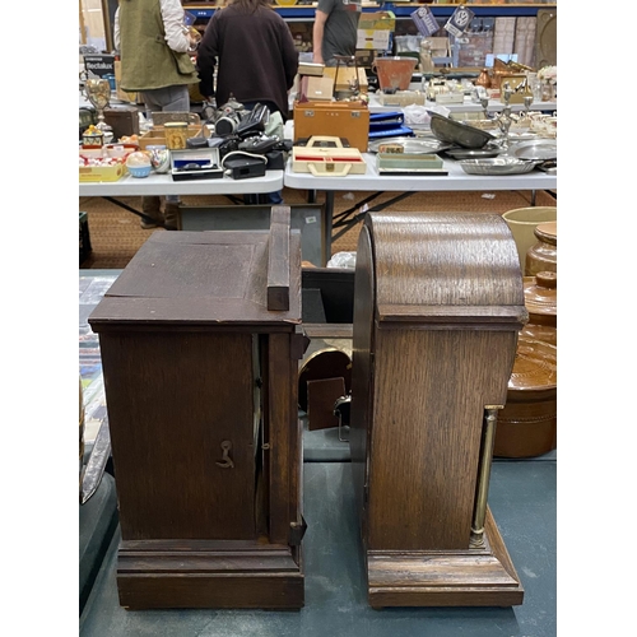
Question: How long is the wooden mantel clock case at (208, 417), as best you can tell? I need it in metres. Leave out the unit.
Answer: 0.376

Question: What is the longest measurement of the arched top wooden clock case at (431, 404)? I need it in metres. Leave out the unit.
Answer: 0.395

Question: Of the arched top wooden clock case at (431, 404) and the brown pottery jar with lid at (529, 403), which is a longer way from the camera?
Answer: brown pottery jar with lid

